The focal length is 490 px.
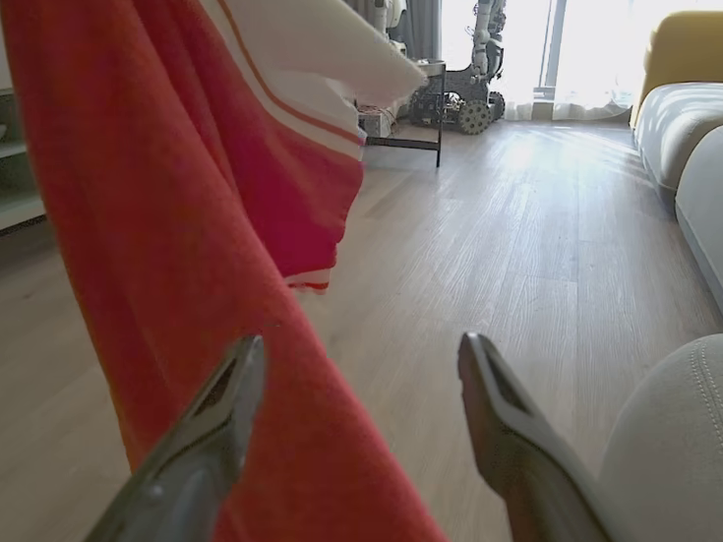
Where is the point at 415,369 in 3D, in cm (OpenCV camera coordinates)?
(10.8, 19.7, 97.9)

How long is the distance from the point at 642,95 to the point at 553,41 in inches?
45.50

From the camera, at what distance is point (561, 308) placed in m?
1.176

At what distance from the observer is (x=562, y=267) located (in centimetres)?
138.1

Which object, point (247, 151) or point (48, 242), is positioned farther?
point (48, 242)

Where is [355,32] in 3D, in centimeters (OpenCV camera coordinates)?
(-0.2, -9.7, 19.9)

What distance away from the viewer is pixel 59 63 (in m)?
0.157

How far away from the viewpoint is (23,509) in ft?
2.300

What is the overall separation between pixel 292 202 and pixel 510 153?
2.652 metres

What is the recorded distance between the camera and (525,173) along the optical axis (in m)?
2.303

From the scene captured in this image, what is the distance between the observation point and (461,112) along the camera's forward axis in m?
3.241

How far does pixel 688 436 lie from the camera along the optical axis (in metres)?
0.382

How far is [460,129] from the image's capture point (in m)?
3.307

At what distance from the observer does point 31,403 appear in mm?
917

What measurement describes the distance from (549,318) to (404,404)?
0.461m

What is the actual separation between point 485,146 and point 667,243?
151.7cm

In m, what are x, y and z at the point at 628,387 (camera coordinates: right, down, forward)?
(0.494, 0.216, 0.911)

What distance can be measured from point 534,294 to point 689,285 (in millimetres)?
403

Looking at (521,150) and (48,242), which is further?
(521,150)

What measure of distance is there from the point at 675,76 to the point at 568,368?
2.240m

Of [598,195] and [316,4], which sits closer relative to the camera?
[316,4]

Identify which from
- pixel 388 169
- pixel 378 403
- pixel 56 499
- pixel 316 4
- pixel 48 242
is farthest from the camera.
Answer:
pixel 388 169

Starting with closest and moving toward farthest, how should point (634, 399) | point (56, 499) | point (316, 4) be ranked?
point (316, 4)
point (634, 399)
point (56, 499)
